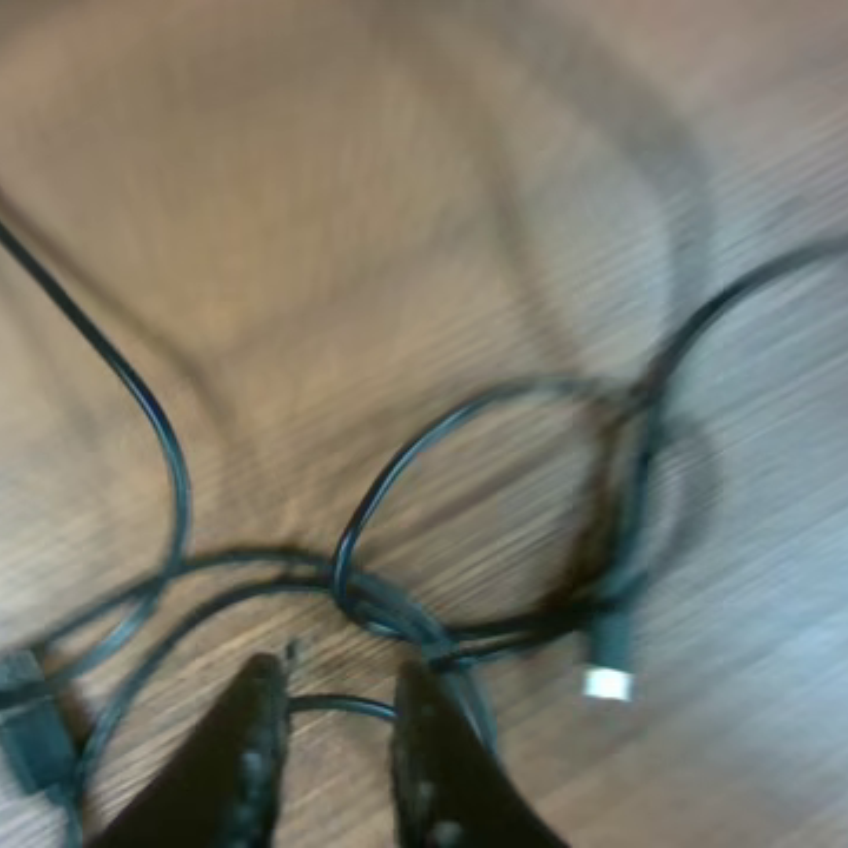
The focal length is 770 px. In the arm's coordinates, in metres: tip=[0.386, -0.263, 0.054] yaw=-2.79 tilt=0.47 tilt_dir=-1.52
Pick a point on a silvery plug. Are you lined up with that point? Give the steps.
Silvery plug: at (608, 684)
Spot straight below the gripper: (294, 580)
Error right in the image ≈ 0.074 m
Error up in the image ≈ -0.027 m
Image right, in the arm's axes = (cos(yaw), sin(yaw)) = (cos(-2.79), sin(-2.79)) = (-0.939, -0.344)
Image up, in the arm's axes = (-sin(yaw), cos(yaw)) = (0.344, -0.939)
Move = error right × image right + error up × image up = 0.074 × (-0.939, -0.344) + (-0.027) × (0.344, -0.939) = (-0.079, 0.000) m
New position = tip + move = (0.386, -0.263) + (-0.079, 0.000) = (0.307, -0.263) m
Length of the move = √((-0.079)² + 0.000²) = 0.079 m
Lined up (within 0.02 m)? 0.079 ≥ 0.02, so no
